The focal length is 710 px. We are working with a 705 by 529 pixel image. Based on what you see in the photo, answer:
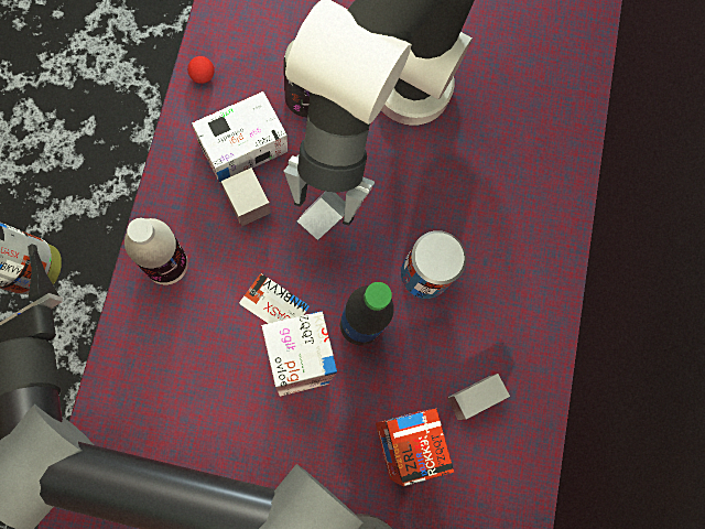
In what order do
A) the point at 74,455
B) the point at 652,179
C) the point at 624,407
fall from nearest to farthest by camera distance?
the point at 74,455, the point at 624,407, the point at 652,179

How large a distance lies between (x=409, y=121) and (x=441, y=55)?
0.483ft

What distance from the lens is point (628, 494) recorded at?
794mm

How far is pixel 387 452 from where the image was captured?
942mm

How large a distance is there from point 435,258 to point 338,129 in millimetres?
247

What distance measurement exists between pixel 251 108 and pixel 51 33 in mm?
1378

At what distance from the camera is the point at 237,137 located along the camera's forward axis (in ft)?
3.322

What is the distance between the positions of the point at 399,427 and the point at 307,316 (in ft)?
0.609

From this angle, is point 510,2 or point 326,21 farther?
point 510,2

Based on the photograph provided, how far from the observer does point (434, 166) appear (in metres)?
1.095

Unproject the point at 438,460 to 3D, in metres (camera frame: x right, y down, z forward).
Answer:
(0.105, 0.237, 0.868)

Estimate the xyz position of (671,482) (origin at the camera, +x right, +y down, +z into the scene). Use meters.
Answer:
(0.317, 0.216, 0.711)

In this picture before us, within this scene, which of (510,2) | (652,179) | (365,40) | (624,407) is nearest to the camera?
(365,40)

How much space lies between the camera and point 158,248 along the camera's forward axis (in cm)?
88.8

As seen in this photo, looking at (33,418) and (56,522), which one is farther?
(56,522)

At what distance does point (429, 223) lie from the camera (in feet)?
3.523

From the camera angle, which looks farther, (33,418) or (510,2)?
(510,2)

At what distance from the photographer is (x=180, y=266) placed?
0.983m

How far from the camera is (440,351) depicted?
40.59 inches

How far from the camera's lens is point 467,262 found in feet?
3.492

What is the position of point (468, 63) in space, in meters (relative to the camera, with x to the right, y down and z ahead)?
(0.185, -0.321, 1.140)

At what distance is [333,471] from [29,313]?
454 mm

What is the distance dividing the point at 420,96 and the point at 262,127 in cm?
24.1
